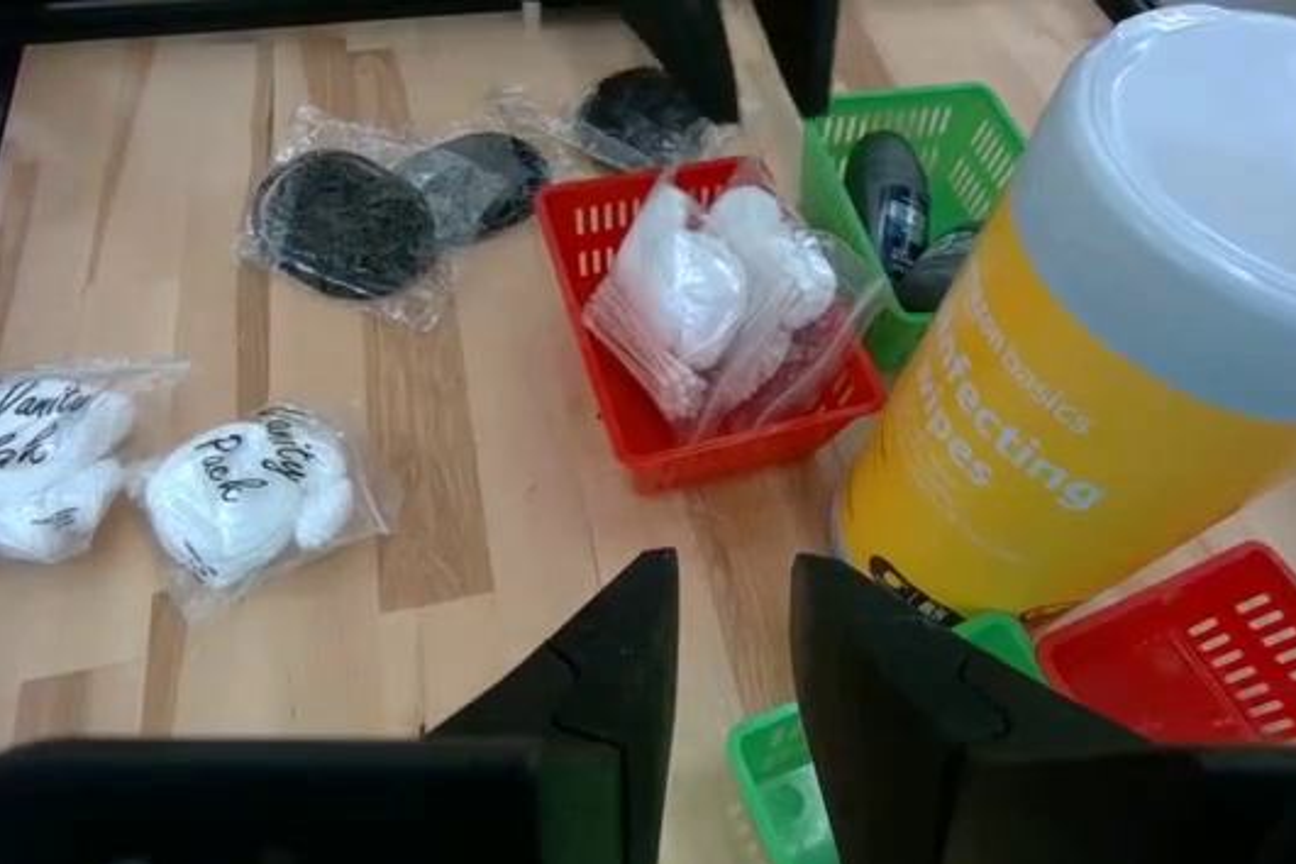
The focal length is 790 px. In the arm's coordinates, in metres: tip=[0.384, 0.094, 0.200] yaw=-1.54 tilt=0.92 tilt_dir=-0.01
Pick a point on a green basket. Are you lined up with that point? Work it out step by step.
Green basket: pixel (955, 123)
Going straight down, the gripper lands at: (656, 801)
Gap right in the picture ≈ 0.162 m
Gap up in the picture ≈ 0.341 m
Picture right, in the arm's axes = (cos(yaw), sin(yaw)) = (cos(-1.54), sin(-1.54)) = (0.031, -1.000)
Picture up, in the arm's axes = (-sin(yaw), cos(yaw)) = (1.000, 0.031)
Move = gap right × picture right + gap up × picture up = 0.162 × (0.031, -1.000) + 0.341 × (1.000, 0.031) = (0.346, -0.151) m
Goal = tip + move = (0.384, 0.094) + (0.346, -0.151) = (0.730, -0.057) m
Distance to move = √(0.346² + (-0.151)²) = 0.378 m
Lined up (within 0.02 m)? 0.378 ≥ 0.02, so no
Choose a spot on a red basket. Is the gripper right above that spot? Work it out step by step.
Red basket: pixel (586, 208)
Going straight down, the gripper lands at: (656, 801)
Gap right in the picture ≈ -0.037 m
Gap up in the picture ≈ 0.251 m
Picture right, in the arm's axes = (cos(yaw), sin(yaw)) = (cos(-1.54), sin(-1.54)) = (0.031, -1.000)
Picture up, in the arm's axes = (-sin(yaw), cos(yaw)) = (1.000, 0.031)
Move = gap right × picture right + gap up × picture up = -0.037 × (0.031, -1.000) + 0.251 × (1.000, 0.031) = (0.250, 0.045) m
Goal = tip + move = (0.384, 0.094) + (0.250, 0.045) = (0.634, 0.139) m
Distance to move = √(0.250² + 0.045²) = 0.254 m
Lined up (within 0.02 m)? 0.254 ≥ 0.02, so no
